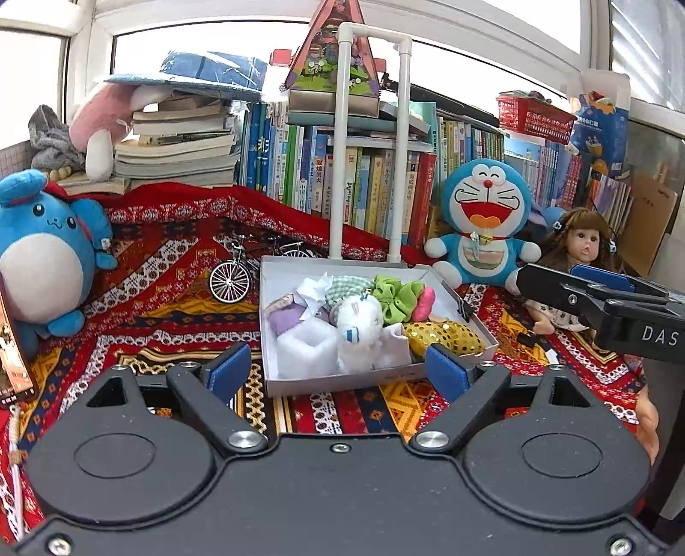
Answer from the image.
[INFO] shallow grey box position in the image: (x=264, y=325)
[INFO] Euclidean pixel (x=397, y=317)–the green scrunchie at pixel (x=394, y=300): 0.03 m
[INFO] the red basket at pixel (x=534, y=116) camera distance: 0.60 m
[INFO] white plush (x, y): (x=358, y=321)
